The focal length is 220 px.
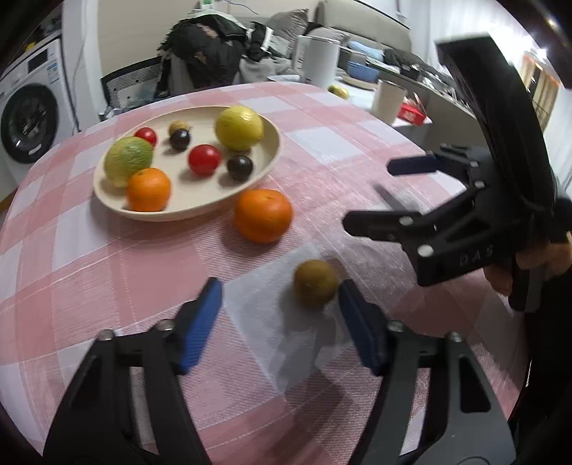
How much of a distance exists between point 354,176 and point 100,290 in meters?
0.256

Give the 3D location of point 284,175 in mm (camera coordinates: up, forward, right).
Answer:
(47, 210, 4)

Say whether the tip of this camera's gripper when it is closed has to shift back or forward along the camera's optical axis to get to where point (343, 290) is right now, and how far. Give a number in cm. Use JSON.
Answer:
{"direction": "back", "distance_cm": 2.2}

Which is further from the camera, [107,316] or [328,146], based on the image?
[328,146]

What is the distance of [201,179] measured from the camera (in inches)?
7.55

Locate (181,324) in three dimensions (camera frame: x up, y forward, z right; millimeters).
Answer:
(-40, 75, -39)

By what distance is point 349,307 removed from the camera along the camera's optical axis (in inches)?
3.84

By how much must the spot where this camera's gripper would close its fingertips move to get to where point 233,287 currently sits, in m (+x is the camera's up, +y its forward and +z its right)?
(-0.005, 0.003, -0.029)

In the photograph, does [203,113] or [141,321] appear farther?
[203,113]

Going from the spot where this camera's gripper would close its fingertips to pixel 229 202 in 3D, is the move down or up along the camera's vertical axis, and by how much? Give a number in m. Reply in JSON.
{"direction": "up", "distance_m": 0.050}

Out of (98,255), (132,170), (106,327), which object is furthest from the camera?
(132,170)

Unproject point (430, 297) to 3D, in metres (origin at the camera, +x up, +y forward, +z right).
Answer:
(-0.058, 0.137, 0.119)

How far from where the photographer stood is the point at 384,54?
146.2cm

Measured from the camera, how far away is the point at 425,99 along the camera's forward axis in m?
0.837

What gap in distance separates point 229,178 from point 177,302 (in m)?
0.118

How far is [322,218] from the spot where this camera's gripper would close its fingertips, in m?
0.071

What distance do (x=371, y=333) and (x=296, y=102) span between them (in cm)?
38.6

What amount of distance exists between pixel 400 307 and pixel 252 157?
19.2cm

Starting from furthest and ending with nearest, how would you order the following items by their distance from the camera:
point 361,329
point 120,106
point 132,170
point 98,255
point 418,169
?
1. point 120,106
2. point 418,169
3. point 132,170
4. point 98,255
5. point 361,329

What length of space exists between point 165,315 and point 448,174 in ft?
0.807

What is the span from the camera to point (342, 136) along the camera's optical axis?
0.927 feet

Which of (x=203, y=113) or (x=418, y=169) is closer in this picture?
(x=418, y=169)

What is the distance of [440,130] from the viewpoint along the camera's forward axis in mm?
831

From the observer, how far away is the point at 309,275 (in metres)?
0.118

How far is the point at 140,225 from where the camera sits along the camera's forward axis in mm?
155

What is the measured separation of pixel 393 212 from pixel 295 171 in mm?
121

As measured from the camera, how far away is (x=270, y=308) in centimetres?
12.7
